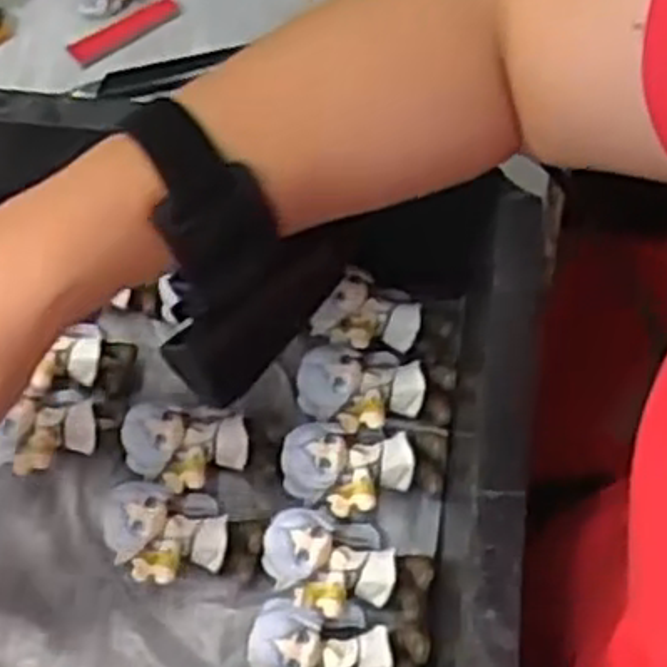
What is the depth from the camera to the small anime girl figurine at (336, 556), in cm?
41.3
